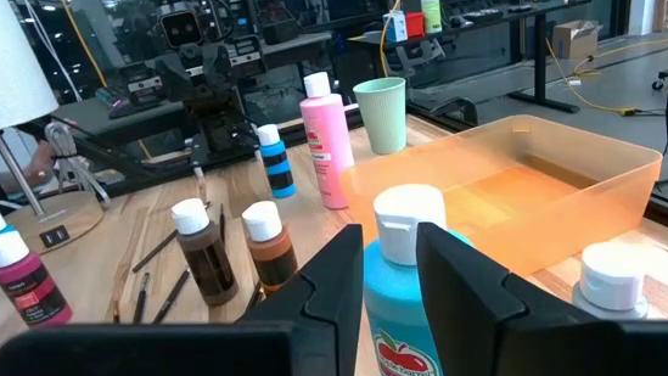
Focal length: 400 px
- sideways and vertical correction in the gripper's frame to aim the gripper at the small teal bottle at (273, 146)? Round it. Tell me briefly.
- You'd move 0.12 metres to the left and 0.10 metres down.
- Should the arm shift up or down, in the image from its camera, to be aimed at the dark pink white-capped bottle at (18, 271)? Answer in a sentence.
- Seen from the hand camera, aiming at the dark pink white-capped bottle at (18, 271) calls for a shift down.
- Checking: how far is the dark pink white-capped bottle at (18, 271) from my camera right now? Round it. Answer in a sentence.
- The dark pink white-capped bottle at (18, 271) lies at roughly 0.35 metres from the camera.
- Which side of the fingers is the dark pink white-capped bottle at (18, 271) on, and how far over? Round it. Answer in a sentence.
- The horizontal offset in the image from the tool tip to the dark pink white-capped bottle at (18, 271) is 0.31 metres to the left.
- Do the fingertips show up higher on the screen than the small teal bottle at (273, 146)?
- No.
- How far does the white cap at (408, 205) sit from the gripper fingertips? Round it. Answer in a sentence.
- The distance from the fingertips to the white cap at (408, 205) is 0.04 metres.
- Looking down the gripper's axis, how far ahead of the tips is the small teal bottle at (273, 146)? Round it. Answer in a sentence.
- In the pointing direction, the distance still to close between the jaws and the small teal bottle at (273, 146) is 0.40 metres.
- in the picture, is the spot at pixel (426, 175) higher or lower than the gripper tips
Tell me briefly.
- The spot at pixel (426, 175) is higher in the picture.
